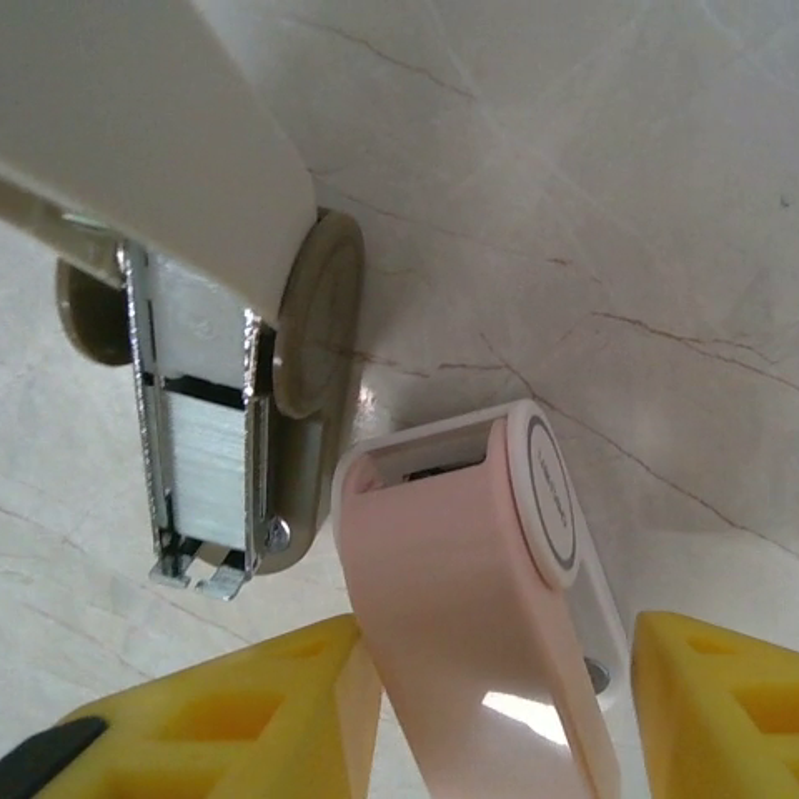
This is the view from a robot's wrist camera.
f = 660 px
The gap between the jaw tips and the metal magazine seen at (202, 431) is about 51 mm.
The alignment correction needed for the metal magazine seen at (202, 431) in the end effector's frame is 40 mm to the left and 31 mm up.
